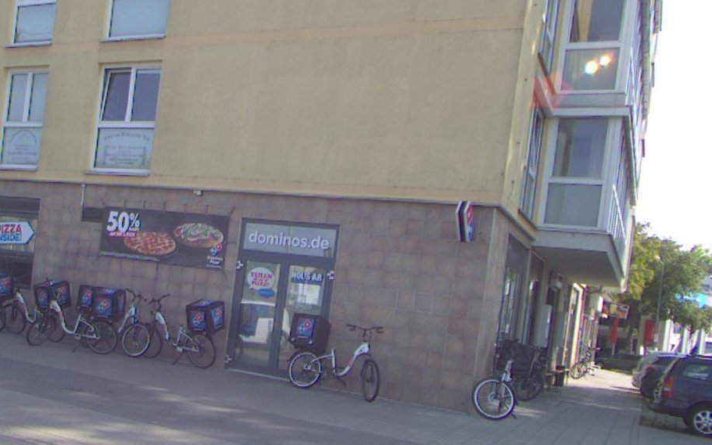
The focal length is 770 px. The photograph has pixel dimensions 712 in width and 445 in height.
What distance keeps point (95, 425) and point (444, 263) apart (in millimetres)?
7020

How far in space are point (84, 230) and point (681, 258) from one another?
59725 mm

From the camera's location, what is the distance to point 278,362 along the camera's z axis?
45.9 ft

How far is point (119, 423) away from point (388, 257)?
6479 mm

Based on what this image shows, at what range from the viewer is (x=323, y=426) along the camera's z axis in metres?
9.79

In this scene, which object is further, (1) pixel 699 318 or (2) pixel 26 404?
(1) pixel 699 318

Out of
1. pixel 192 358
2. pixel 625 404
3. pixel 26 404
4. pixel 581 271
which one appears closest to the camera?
pixel 26 404

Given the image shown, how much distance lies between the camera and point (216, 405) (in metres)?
10.1

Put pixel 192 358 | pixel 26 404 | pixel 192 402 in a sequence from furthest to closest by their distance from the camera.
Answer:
1. pixel 192 358
2. pixel 192 402
3. pixel 26 404

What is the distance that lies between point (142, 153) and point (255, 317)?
4.10 meters

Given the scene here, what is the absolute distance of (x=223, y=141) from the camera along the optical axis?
1478 cm

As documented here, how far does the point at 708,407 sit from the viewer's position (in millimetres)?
15925

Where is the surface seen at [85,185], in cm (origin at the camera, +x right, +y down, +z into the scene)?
(-571, -80, 1582)

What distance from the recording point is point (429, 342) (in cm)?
1314

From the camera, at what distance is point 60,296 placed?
14.2 meters

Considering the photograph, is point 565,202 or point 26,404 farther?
point 565,202

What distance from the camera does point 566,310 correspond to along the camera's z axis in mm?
27109

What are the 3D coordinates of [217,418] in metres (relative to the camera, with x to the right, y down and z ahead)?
(-1.68, 2.32, 9.22)

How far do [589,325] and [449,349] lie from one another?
1029 inches

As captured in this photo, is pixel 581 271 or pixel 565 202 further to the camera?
pixel 581 271

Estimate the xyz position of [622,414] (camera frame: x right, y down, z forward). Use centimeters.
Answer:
(557, 399, 1757)

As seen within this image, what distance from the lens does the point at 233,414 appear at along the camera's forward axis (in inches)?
377

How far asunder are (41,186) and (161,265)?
3.68m
